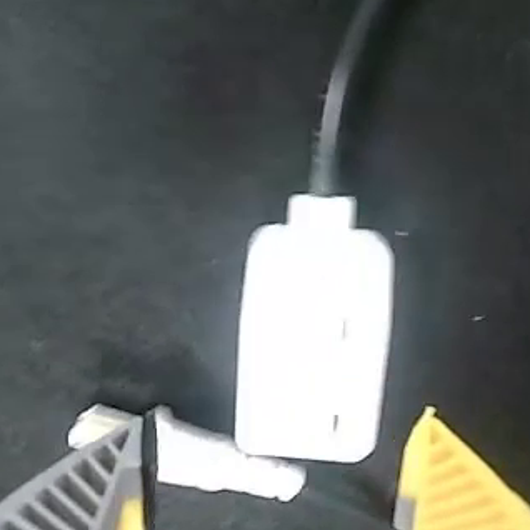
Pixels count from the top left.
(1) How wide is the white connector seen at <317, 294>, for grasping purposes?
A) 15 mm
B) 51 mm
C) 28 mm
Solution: C
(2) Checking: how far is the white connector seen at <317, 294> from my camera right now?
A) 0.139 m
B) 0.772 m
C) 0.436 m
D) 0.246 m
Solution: A
